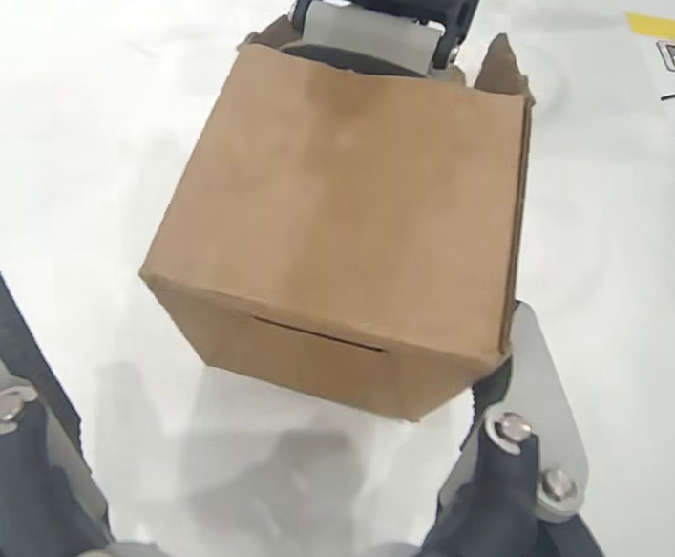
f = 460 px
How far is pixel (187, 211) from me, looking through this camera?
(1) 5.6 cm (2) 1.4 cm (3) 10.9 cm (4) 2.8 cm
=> (3) 10.9 cm
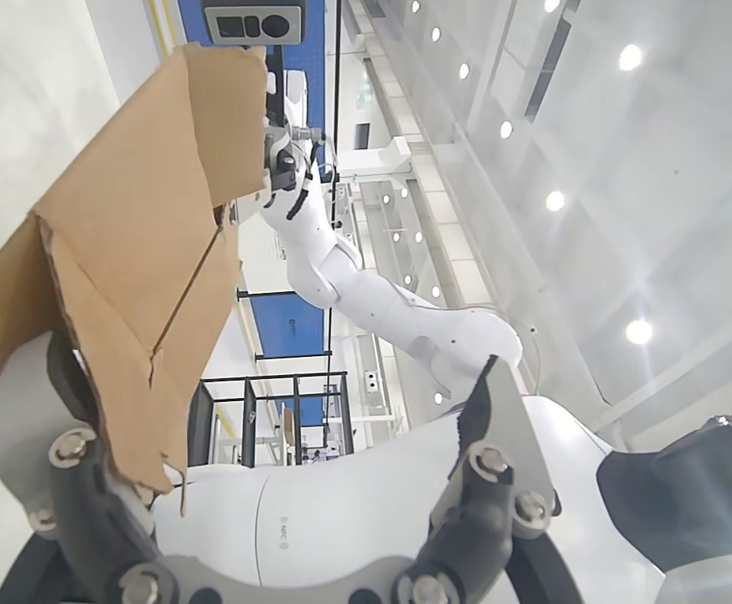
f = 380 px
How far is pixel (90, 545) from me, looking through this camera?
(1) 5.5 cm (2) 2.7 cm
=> (1) 5.5 cm
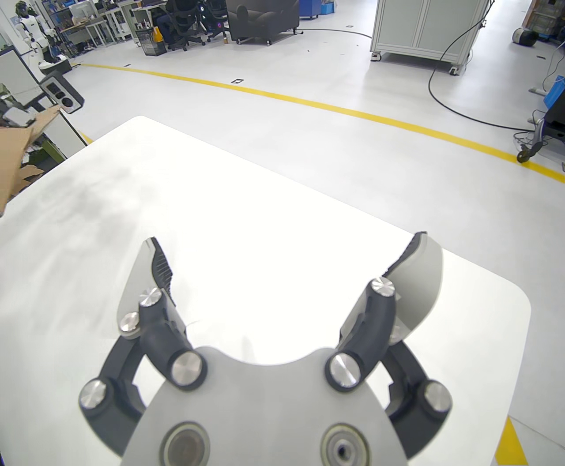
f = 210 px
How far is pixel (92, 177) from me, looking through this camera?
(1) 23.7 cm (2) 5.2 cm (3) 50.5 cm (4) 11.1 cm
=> (3) 50.5 cm
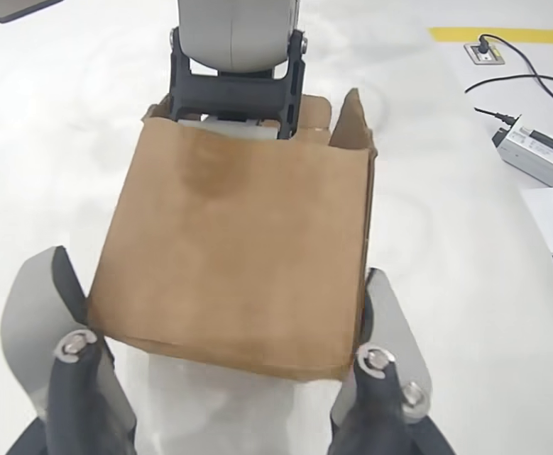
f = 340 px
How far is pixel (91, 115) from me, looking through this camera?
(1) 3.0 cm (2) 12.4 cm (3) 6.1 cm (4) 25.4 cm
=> (4) 25.4 cm
